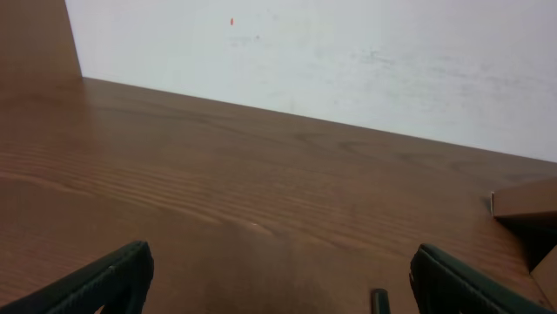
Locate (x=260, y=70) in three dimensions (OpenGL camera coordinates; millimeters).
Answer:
(-43, 188, -609)

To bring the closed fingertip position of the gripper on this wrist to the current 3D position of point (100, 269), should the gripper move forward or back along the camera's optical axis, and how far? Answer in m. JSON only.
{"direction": "back", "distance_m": 0.024}

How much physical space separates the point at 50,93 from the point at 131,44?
0.196 meters

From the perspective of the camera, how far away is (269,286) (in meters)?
0.272

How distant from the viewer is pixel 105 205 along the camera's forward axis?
0.338m

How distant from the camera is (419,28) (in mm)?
517

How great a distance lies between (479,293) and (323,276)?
0.242m

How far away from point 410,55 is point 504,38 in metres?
0.157

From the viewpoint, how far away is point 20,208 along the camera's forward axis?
1.042 feet

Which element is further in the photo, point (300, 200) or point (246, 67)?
point (246, 67)

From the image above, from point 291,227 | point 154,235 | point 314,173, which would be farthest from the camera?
point 314,173

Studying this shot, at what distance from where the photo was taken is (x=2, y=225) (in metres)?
0.295

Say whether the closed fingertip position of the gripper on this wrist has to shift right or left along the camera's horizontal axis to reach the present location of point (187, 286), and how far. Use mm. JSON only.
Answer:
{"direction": "left", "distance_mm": 85}

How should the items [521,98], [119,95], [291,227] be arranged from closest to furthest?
[291,227], [521,98], [119,95]

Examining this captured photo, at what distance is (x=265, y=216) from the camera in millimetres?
354

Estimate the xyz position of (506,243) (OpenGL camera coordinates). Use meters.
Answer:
(0.295, -0.112, -0.363)

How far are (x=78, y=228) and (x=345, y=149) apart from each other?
420mm

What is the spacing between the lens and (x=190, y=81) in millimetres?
651

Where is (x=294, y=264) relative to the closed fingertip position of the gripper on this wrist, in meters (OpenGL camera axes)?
(0.016, -0.079, -0.202)

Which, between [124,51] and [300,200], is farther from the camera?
[124,51]

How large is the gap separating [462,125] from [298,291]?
523mm

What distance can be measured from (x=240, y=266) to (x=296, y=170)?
19.9 cm

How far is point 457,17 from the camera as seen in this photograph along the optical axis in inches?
19.61

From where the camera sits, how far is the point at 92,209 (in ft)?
1.077

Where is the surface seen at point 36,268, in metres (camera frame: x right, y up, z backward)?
(-0.226, -0.102, -0.259)

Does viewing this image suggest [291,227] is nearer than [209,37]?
Yes

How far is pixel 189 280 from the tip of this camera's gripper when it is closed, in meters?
0.209
